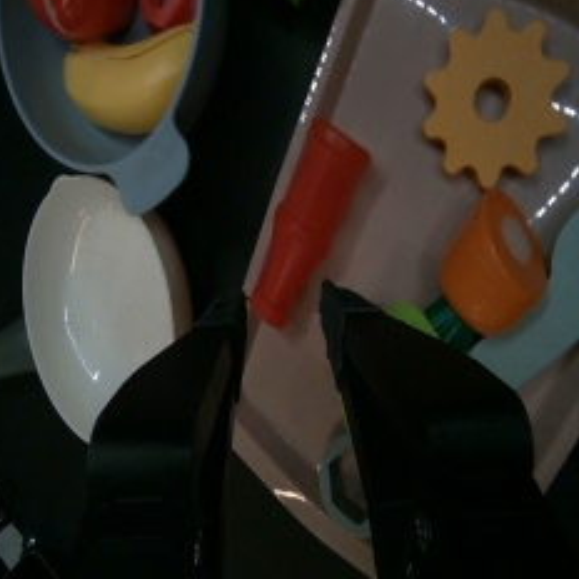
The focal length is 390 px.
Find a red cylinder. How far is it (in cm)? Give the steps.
Location: (318, 223)
Endpoints: (274, 213), (332, 236)
Size in the image = sqrt((332 - 274)^2 + (236 - 213)^2) = 62 px
Actual size: about 3.0 cm
Distance from the camera = focal length * actual size / size in the image = 390 * 3.0 / 62 = 18.9 cm
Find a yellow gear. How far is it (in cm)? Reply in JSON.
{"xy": [492, 96], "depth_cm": 18.5}
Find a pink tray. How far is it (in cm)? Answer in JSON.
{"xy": [403, 16], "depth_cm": 19.5}
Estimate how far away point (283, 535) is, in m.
0.249
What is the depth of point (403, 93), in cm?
19.8
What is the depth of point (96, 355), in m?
0.266
